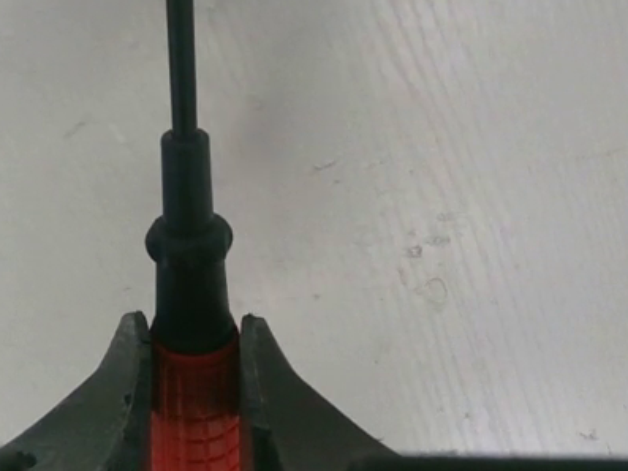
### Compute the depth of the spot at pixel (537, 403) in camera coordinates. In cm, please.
27.7 centimeters

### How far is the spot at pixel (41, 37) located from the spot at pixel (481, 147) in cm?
15.4 centimeters

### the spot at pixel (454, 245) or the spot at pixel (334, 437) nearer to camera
The spot at pixel (334, 437)

